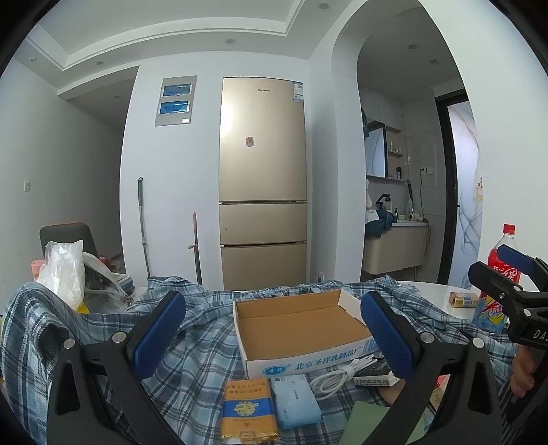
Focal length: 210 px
i need the depth for pixel x=234, y=92 Answer: 42.4 inches.
Is the light blue tissue pack located at x=296, y=400 in excess of 4.8 inches from the lens? True or false? Answer: True.
At what distance from the camera does the orange cigarette pack located at x=248, y=411 appear? Answer: 6.2 inches.
From this vantage point, how far off is the empty shallow cardboard box located at x=300, y=325? Answer: 14.6 inches.
Based on this photo, what's the distance between the light blue tissue pack located at x=296, y=400 and the fridge located at x=263, y=181? Answer: 44.4 inches.
